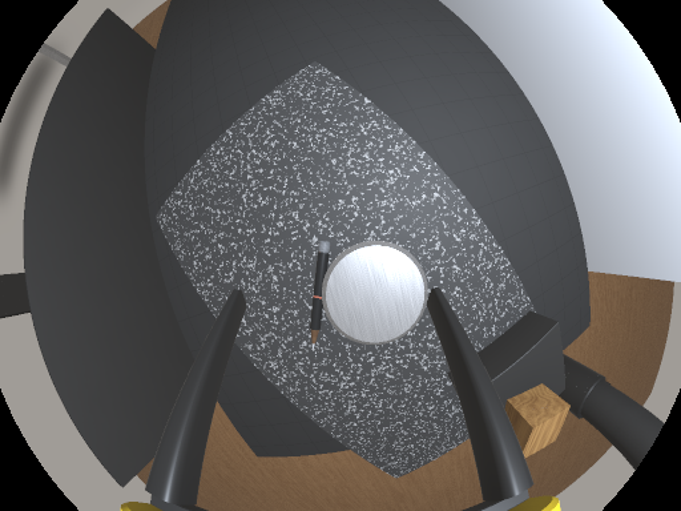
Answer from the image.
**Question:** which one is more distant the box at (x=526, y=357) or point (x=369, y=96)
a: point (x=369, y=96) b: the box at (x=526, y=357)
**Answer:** a

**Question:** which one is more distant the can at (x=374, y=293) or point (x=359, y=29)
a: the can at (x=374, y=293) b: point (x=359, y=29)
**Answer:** b

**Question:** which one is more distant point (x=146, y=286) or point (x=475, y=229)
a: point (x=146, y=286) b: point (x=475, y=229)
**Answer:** a

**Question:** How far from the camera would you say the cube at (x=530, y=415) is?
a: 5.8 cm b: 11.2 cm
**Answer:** b

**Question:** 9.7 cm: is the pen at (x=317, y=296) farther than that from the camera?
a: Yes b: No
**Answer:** a

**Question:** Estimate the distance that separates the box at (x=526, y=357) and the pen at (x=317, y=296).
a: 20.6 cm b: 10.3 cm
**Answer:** a

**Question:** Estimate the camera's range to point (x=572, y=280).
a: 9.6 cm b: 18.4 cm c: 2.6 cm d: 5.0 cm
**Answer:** b

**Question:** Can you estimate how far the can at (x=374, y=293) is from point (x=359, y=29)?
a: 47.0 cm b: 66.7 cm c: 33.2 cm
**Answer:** c

